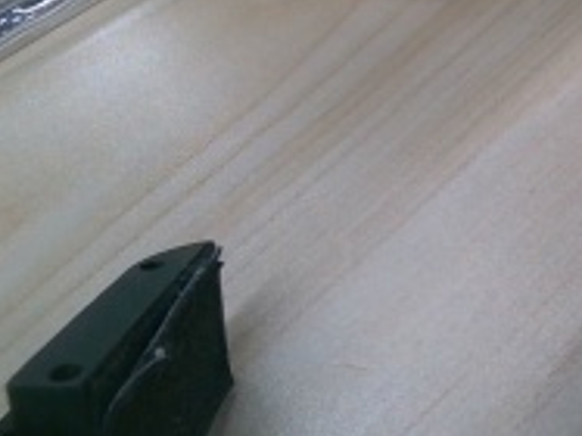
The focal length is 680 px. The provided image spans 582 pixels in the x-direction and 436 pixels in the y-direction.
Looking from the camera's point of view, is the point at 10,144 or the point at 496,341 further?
the point at 10,144

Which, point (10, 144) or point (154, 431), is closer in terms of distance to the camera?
point (154, 431)

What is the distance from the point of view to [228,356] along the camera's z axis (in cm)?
10.8

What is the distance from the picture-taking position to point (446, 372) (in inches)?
4.01

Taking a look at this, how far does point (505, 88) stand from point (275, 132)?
46mm

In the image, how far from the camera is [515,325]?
10.4cm

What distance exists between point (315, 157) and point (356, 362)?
40 millimetres

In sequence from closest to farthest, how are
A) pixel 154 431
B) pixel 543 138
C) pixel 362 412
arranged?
pixel 154 431, pixel 362 412, pixel 543 138

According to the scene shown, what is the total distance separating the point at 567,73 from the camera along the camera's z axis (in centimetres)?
12.9

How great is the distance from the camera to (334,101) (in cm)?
13.3

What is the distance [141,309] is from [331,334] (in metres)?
0.04

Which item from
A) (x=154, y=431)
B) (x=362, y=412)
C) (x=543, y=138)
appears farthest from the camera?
(x=543, y=138)

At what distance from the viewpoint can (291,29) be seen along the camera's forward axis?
14.4 cm

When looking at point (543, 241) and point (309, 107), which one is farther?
point (309, 107)

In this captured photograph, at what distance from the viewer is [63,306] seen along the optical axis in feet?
0.39

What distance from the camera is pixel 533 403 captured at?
9.7 cm

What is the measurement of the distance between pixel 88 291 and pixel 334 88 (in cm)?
5.8

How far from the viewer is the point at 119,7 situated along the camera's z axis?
0.15 meters

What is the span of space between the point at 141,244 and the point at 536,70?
8.2 centimetres

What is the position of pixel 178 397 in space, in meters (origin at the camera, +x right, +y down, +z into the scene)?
(-0.012, 0.020, 0.080)

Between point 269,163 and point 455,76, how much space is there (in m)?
0.04

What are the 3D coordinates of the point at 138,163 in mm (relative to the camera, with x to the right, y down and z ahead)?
(-27, -10, 131)

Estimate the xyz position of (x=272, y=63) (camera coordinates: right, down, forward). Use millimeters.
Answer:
(-3, -31, 140)
